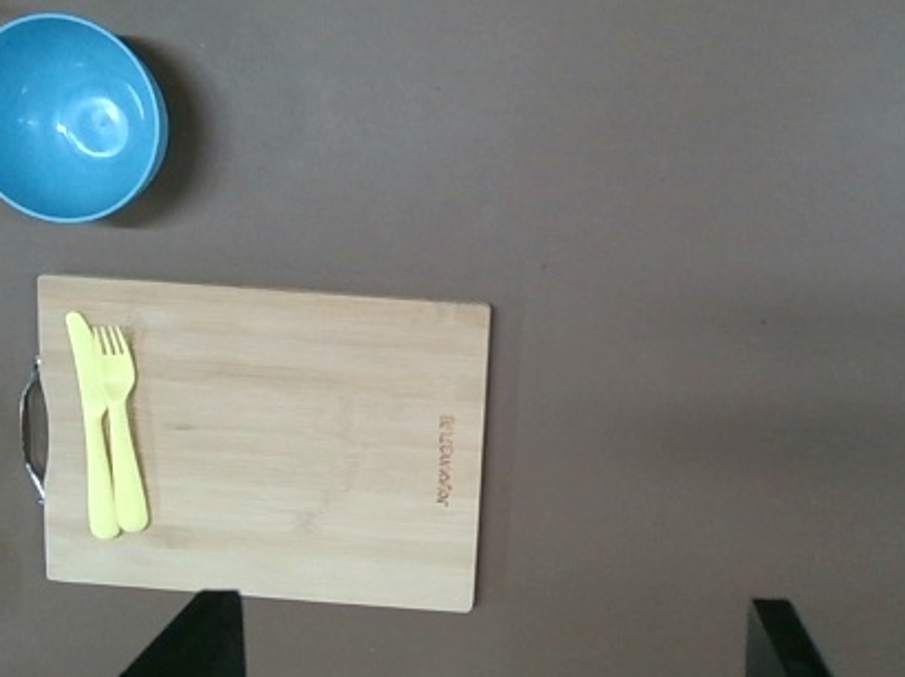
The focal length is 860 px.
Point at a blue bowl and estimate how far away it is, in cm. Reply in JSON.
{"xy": [65, 126], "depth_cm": 59.5}
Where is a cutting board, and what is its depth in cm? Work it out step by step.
Position in the image: (310, 424)
Edges: (48, 429), (480, 458)
Size in pixels = √((480 − 48)² + (458 − 429)²) = 433 px
True size ≈ 32.4 cm
Distance = focal length × true size ÷ size in pixels = 860 × 32.4 ÷ 433 = 64.4 cm
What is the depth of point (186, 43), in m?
0.603
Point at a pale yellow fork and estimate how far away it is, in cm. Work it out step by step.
Position in the image: (118, 369)
Edges: (111, 327), (136, 531)
Size in pixels = √((136 − 111)² + (531 − 327)²) = 206 px
True size ≈ 15.5 cm
Distance = focal length × true size ÷ size in pixels = 860 × 15.5 ÷ 206 = 64.7 cm
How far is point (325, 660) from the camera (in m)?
0.676
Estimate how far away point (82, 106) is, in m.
0.593
